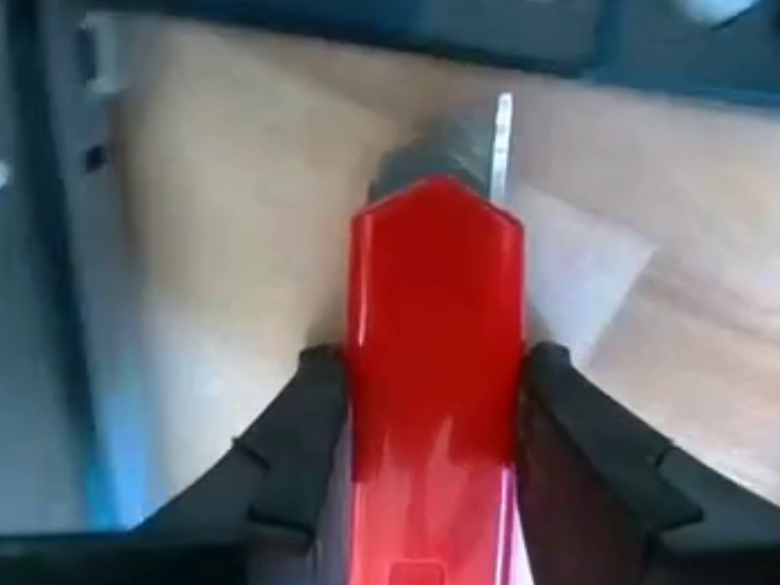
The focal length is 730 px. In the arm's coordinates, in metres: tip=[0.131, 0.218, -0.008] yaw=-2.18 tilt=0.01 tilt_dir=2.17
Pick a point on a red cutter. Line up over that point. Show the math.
Red cutter: pixel (432, 337)
Spot straight below the gripper: (447, 385)
Offset right in the image ~ -0.003 m
Offset up in the image ~ 0.013 m
Image right, in the arm's axes = (cos(yaw), sin(yaw)) = (cos(-2.18), sin(-2.18)) = (-0.572, -0.820)
Image up, in the arm's axes = (-sin(yaw), cos(yaw)) = (0.820, -0.572)
Move = offset right * image right + offset up * image up = -0.003 * (-0.572, -0.820) + 0.013 * (0.820, -0.572) = (0.012, -0.005) m
New position = tip + move = (0.131, 0.218) + (0.012, -0.005) = (0.143, 0.213) m
Length of the move = sqrt(0.012**2 + (-0.005)**2) = 0.013 m
Already lined up (within 0.02 m)? 0.013 < 0.02, so yes
